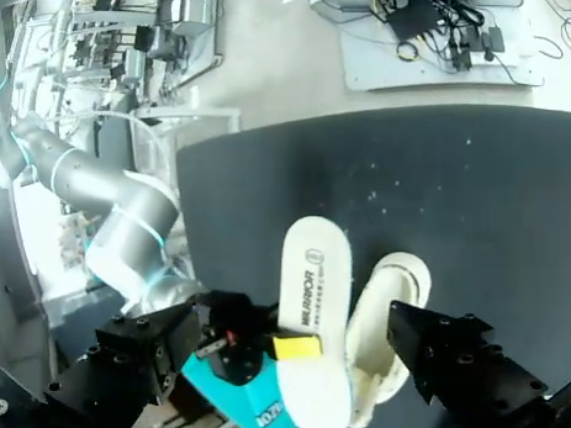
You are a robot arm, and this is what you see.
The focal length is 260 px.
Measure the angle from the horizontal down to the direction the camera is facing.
46°
